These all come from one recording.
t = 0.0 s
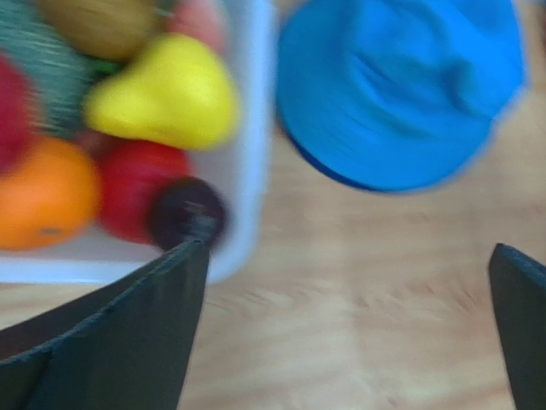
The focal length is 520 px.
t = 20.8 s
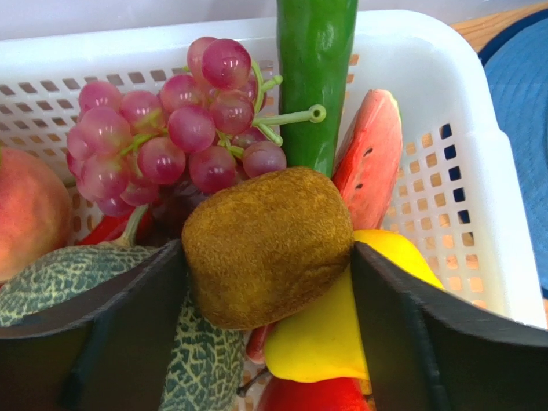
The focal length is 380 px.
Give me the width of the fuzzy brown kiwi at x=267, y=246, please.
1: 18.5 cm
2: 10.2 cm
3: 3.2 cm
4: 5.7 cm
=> 4
